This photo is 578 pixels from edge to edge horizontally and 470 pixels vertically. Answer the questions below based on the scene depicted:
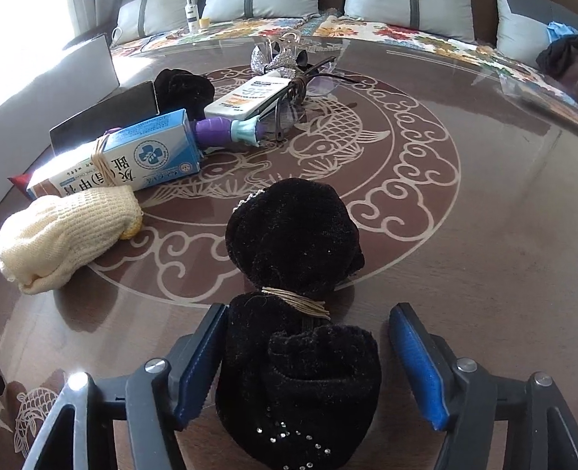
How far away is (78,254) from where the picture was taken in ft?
0.440

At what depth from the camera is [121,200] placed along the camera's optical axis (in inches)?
5.93

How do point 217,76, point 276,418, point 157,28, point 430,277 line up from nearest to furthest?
point 276,418
point 430,277
point 217,76
point 157,28

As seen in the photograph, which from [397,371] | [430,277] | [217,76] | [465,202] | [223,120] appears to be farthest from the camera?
[217,76]

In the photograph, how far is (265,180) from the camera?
18.1 centimetres

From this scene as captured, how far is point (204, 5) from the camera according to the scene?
3.345 ft

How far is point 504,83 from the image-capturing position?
0.301 m

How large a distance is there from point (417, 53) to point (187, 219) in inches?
18.01

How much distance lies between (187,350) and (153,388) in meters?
0.020

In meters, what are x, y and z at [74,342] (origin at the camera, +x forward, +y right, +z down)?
(0.116, -0.120, 0.059)

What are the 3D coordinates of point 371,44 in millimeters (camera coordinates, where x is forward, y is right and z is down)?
(401, 138, -333)

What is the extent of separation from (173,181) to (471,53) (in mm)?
1020

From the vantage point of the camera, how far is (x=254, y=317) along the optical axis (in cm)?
9.6

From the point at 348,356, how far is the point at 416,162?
157mm

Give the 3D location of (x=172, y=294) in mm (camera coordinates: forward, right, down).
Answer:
(134, -59, 30)

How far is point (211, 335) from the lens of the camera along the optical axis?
0.094 metres

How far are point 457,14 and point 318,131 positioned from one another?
1144 mm

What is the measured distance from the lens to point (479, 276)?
0.127 meters

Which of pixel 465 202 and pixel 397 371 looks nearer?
pixel 397 371

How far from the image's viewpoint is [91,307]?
130 mm

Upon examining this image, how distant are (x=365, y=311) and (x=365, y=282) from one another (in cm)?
1.5

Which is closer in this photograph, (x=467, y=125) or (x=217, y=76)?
(x=467, y=125)
